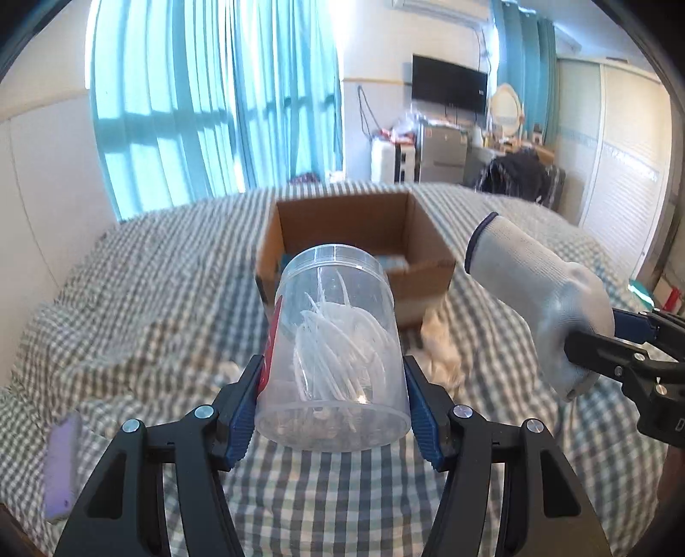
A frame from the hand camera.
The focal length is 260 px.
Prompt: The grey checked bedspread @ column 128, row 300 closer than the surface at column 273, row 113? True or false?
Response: True.

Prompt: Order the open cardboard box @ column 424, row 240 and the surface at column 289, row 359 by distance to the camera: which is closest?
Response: The surface at column 289, row 359 is nearer the lens.

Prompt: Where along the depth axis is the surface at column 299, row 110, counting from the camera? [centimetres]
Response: The depth is 186.3 centimetres.

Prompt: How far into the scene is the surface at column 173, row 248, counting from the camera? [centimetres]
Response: It's roughly 49.1 centimetres from the lens.

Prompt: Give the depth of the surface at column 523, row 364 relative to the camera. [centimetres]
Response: Maybe 25.2 centimetres.

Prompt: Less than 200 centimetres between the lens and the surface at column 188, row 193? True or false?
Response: True.

